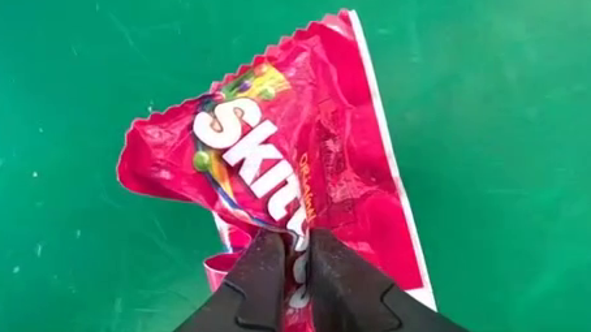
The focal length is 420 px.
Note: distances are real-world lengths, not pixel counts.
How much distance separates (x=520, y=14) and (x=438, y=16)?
0.089ft

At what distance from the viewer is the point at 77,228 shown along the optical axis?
14.8 cm

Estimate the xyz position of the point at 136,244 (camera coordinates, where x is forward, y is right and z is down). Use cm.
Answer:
(14.9, -5.9, 2.9)

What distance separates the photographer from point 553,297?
157 mm

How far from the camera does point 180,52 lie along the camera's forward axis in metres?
0.144

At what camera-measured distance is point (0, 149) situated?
0.473 feet

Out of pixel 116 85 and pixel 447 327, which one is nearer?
pixel 447 327

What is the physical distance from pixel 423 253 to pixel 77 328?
13.2 centimetres

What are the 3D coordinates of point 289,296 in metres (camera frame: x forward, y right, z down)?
(0.094, -0.002, 0.029)

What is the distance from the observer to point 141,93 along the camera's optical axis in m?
0.145

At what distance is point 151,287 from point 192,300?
0.016m

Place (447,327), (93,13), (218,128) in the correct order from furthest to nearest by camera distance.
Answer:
(93,13), (218,128), (447,327)

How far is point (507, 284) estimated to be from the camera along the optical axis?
0.156 metres

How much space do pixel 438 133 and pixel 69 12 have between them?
13.5 cm

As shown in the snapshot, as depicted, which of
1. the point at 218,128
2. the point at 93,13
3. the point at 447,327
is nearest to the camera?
the point at 447,327

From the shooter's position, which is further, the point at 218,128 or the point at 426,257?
the point at 426,257

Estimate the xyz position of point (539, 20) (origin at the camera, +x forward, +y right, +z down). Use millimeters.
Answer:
(149, 81, -49)

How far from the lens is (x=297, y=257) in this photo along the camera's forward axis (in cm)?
9.4

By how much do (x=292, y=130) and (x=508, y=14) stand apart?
97 millimetres

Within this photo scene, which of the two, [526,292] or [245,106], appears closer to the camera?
[245,106]

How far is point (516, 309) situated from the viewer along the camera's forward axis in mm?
157

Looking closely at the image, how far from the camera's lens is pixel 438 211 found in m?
0.153

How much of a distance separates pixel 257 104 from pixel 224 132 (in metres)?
0.010
